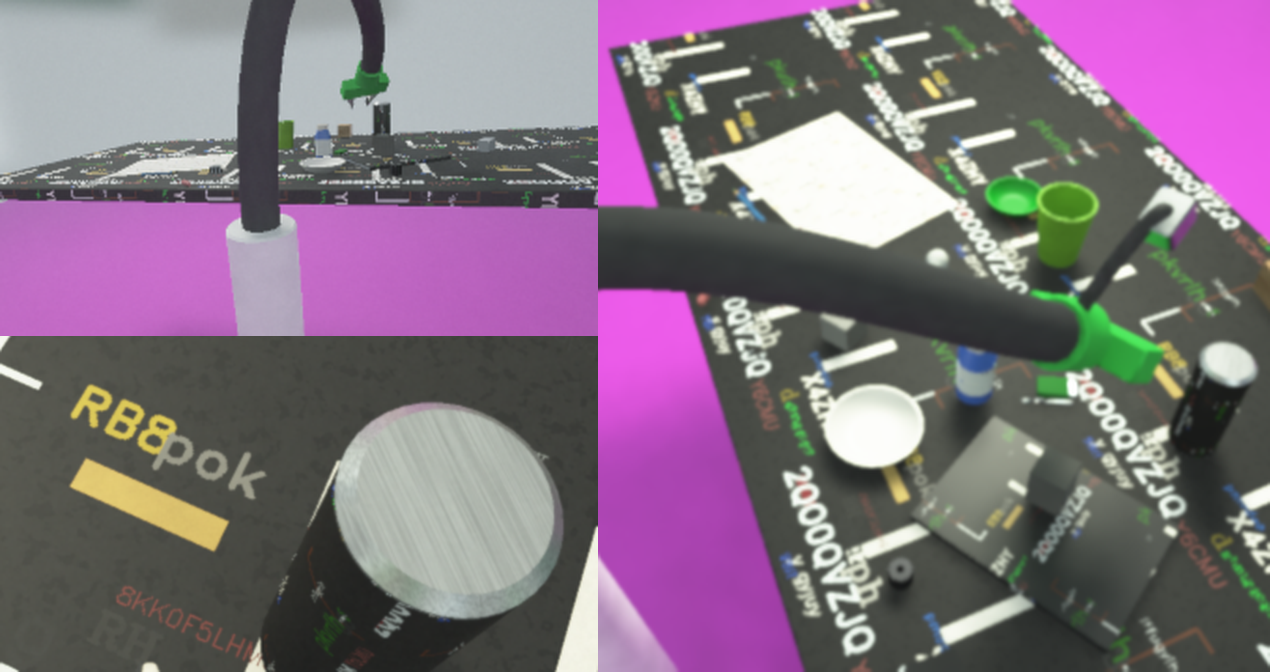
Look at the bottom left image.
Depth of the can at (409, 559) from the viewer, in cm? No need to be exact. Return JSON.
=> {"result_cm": 19}
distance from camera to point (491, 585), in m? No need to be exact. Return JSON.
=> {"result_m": 0.19}
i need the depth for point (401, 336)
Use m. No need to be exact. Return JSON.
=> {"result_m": 0.38}
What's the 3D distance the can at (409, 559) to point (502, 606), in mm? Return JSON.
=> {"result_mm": 23}
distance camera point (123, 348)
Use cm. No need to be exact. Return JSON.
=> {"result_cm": 36}
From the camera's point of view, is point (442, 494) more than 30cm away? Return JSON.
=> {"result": false}
